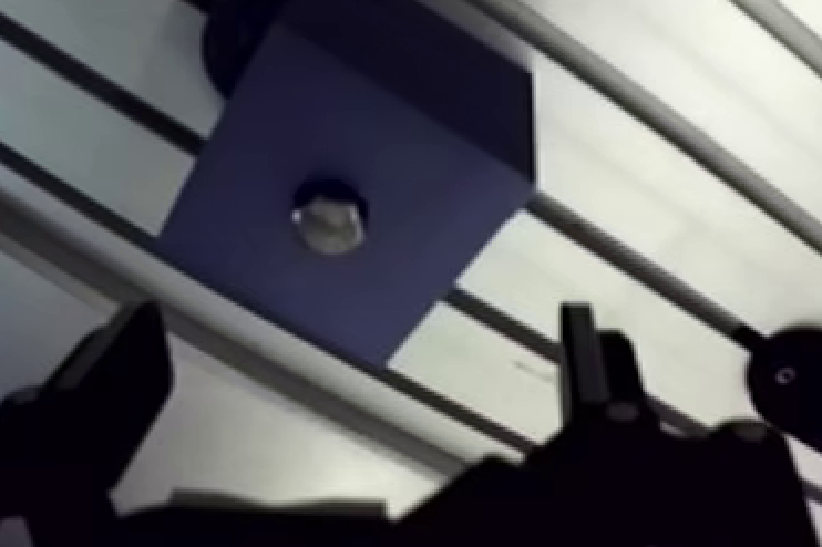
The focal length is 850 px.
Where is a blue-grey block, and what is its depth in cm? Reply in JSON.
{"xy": [382, 105], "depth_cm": 19.7}
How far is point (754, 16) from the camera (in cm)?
25.7
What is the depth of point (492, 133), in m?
0.21
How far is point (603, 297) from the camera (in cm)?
31.4
